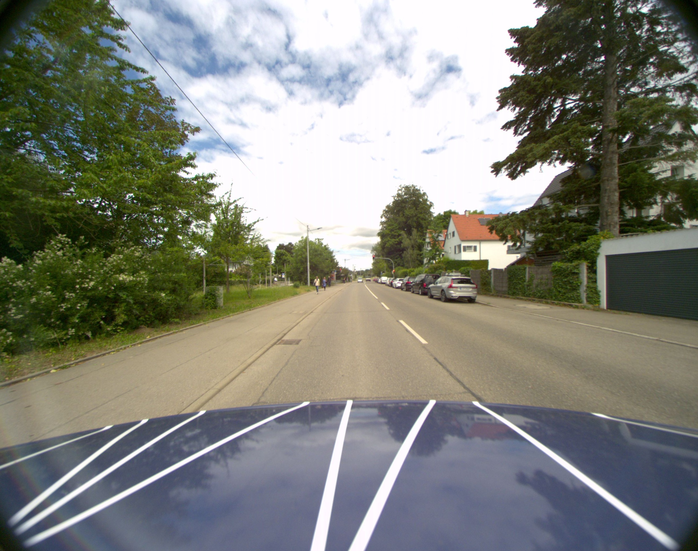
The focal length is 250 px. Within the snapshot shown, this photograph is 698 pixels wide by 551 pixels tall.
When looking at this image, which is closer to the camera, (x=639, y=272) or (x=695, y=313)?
(x=695, y=313)

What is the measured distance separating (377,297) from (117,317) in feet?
56.2

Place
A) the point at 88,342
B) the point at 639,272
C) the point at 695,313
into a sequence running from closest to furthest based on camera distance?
the point at 88,342, the point at 695,313, the point at 639,272

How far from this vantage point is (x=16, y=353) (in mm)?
4689

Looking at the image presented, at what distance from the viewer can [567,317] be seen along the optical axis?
33.7 feet

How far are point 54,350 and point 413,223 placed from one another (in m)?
60.5

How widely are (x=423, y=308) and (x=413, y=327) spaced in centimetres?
538

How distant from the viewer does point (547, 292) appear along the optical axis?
42.4ft

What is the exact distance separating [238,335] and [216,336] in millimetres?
610

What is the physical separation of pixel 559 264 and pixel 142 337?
18.6 metres

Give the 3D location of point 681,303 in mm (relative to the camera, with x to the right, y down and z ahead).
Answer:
(11042, 840, 8161)

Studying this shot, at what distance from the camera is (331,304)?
1526 centimetres

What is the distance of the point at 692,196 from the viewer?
11.7 metres

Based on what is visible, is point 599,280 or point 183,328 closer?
point 183,328

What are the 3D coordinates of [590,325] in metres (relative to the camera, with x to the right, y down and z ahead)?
(8.40, 1.67, 8.58)

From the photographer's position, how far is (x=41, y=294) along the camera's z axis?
4843 millimetres

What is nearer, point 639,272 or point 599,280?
point 639,272

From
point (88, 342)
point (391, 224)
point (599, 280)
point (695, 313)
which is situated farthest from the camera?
point (391, 224)

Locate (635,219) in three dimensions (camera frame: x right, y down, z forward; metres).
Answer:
(19.70, -4.04, 16.96)

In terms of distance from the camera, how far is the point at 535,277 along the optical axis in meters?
14.0

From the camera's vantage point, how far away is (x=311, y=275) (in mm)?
36319

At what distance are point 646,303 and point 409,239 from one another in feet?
175

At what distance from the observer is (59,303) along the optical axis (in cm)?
517
